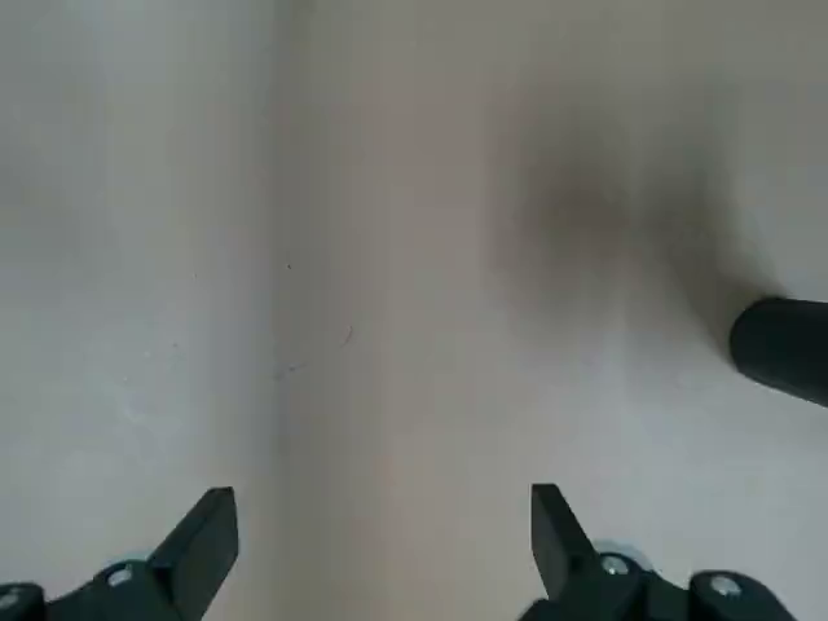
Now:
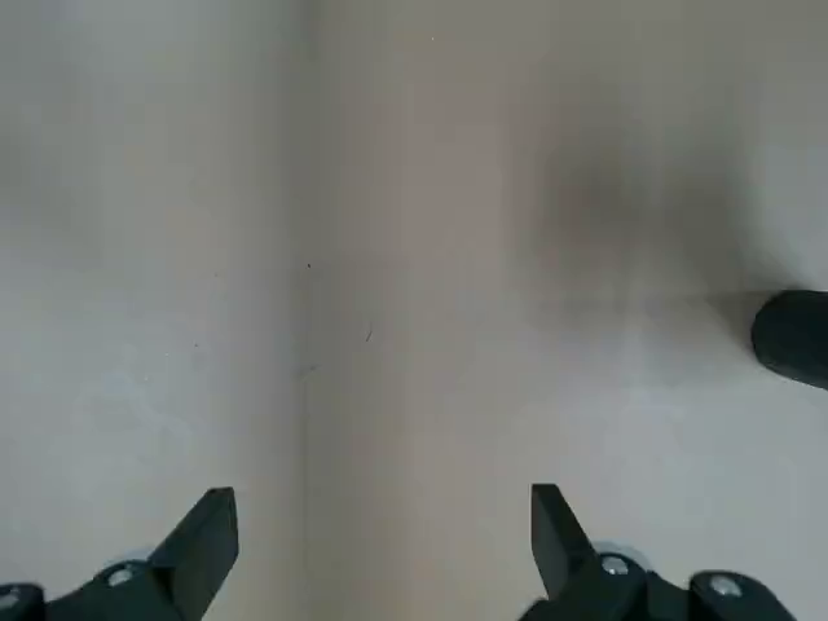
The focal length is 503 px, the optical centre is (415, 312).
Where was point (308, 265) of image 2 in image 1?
[288, 267]
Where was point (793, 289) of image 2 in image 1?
[771, 296]
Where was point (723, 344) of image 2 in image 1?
[702, 351]
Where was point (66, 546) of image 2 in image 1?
[42, 547]
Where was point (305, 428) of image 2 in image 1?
[284, 430]
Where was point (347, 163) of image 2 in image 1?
[328, 166]
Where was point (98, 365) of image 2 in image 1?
[78, 364]
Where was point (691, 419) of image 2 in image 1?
[670, 426]
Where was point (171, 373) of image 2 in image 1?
[150, 373]
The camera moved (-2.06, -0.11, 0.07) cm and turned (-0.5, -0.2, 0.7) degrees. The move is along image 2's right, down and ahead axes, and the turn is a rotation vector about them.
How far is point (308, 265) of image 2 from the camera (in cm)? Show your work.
Match in image 1: (288, 267)
Lens distortion: small
Without the rotation = (288, 267) rotated by (0.5, 0.2, -0.7) degrees = (289, 264)
Disparity in x = 289 - 308 = -19 px
Pixels from centre = 289 - 415 = -126 px
Depth = (focal length * move right - pixels from centre * move ahead) / disparity = (503 * (-2.06) - (-126) * 0.07) / (-19) = (-1036.18 - (-8.82)) / (-19) = -1027.36 / (-19) = 54.1 cm
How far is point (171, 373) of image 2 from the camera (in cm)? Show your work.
Match in image 1: (150, 373)
Lens distortion: small
Without the rotation = (150, 373) rotated by (0.5, 0.2, -0.7) degrees = (153, 372)
Disparity in x = 153 - 171 = -18 px
Pixels from centre = 153 - 415 = -262 px
Depth = (focal length * move right - pixels from centre * move ahead) / disparity = (503 * (-2.06) - (-262) * 0.07) / (-18) = (-1036.18 - (-18.34)) / (-18) = -1017.84 / (-18) = 56.5 cm
